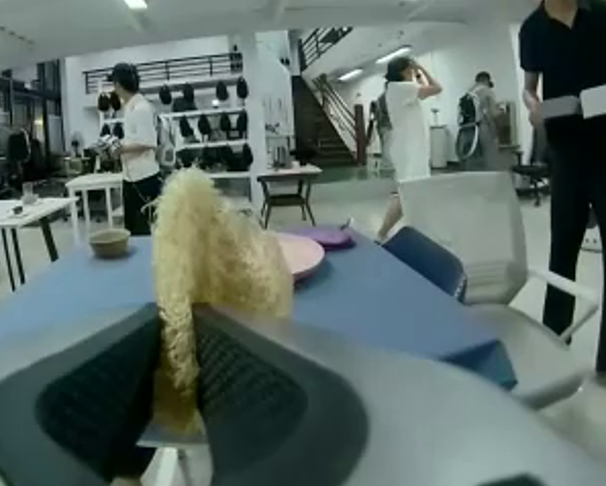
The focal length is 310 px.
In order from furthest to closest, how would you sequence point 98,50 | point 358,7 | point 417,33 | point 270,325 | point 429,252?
point 417,33
point 358,7
point 98,50
point 429,252
point 270,325

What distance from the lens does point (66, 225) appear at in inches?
117.42

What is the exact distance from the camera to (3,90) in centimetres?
289.9

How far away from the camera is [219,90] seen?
3331mm

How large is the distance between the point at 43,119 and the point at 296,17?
4.327 metres

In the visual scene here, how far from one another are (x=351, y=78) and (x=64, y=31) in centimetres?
491.9

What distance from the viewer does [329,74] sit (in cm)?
522.4

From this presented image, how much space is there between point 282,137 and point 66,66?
4.003 meters

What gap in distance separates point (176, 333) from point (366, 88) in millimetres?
5957

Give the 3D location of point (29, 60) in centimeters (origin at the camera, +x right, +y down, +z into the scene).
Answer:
(-384.9, -254.7, 268.5)

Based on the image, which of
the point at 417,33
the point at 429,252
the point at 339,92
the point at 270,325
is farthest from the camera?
the point at 339,92

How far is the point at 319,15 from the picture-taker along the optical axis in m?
3.642

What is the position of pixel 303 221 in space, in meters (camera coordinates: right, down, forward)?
(0.005, -0.245, 3.729)

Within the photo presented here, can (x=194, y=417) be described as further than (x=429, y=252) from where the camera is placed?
No

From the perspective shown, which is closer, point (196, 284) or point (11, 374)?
point (11, 374)

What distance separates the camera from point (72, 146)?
12.045 feet

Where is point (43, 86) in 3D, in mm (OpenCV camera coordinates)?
(-4029, -2373, 3244)

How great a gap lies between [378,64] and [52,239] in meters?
5.549

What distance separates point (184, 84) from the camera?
319.7cm

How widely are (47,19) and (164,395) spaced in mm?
4405

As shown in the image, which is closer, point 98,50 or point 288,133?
point 98,50

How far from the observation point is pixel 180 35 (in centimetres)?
332.1

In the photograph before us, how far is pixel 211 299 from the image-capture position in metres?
0.116
